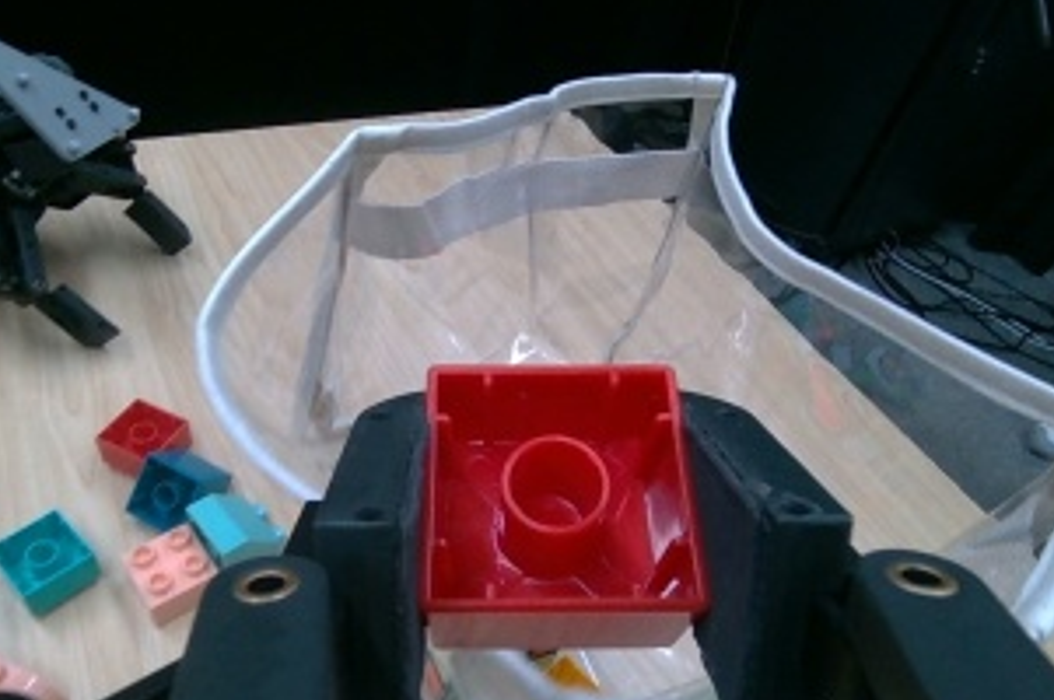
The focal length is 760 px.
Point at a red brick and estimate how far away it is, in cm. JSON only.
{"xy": [558, 505], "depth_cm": 10.5}
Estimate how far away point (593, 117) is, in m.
0.327
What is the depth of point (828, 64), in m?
1.459
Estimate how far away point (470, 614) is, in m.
0.086
